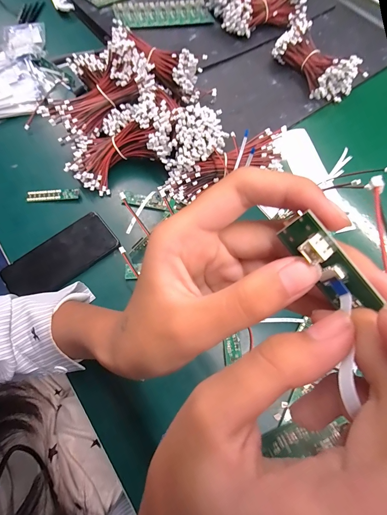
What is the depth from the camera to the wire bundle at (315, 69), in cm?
49.5
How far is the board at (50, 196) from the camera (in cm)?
41.4
